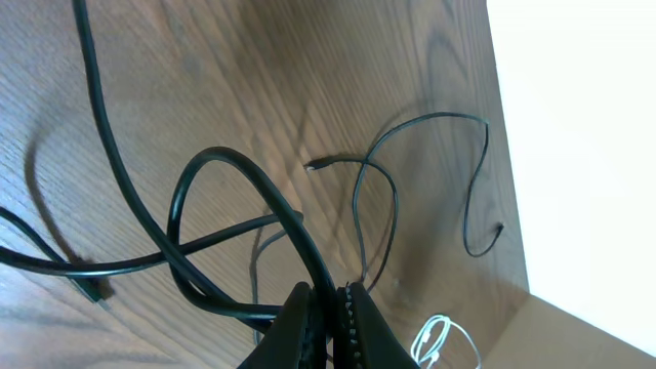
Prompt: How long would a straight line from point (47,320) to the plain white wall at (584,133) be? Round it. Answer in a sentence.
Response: As the crow flies, point (47,320) to the plain white wall at (584,133) is 62 cm.

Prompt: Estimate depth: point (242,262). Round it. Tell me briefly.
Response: Point (242,262) has a depth from the camera of 32 cm.

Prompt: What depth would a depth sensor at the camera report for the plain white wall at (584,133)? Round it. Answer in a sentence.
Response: As far as I can tell, the plain white wall at (584,133) is 45 cm from the camera.

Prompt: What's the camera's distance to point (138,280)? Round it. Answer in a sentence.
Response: From where the picture was taken, point (138,280) is about 27 cm away.

